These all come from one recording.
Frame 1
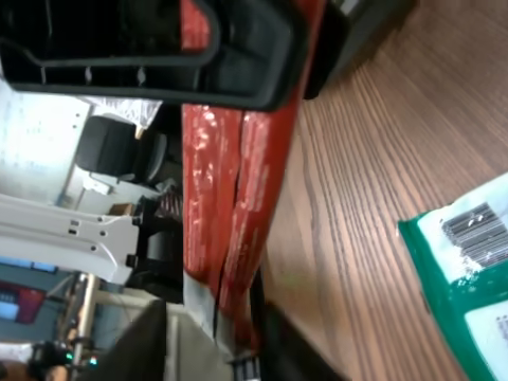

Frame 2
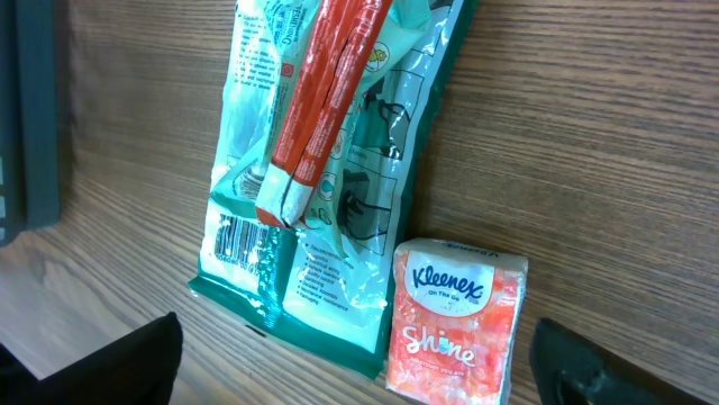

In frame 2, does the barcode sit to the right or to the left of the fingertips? Left
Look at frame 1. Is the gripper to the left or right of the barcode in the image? Left
